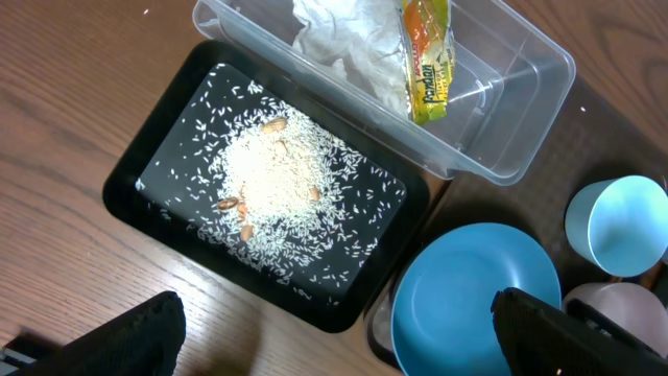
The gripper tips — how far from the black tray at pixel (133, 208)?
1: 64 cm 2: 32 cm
2
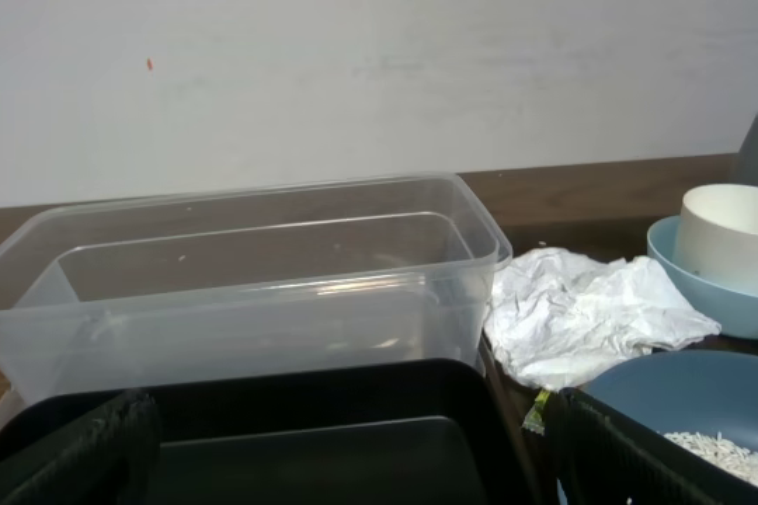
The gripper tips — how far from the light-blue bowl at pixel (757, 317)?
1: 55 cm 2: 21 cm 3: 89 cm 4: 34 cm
4
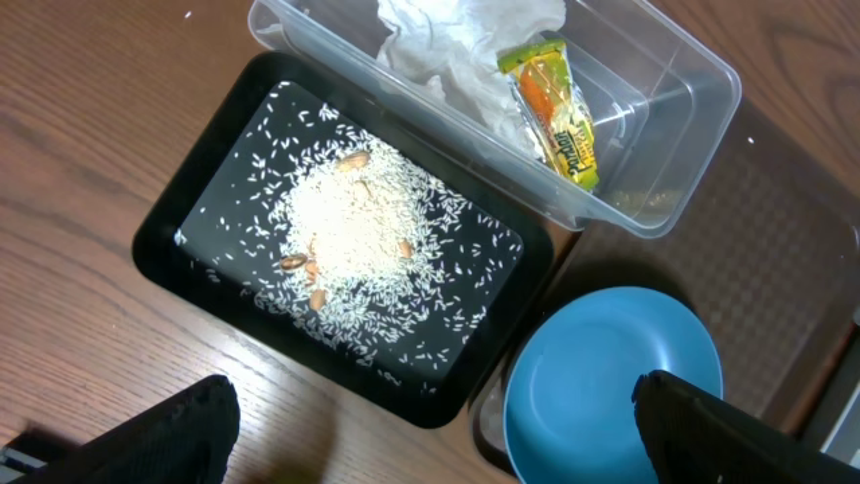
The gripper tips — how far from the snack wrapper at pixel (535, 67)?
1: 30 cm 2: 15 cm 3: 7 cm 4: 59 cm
1
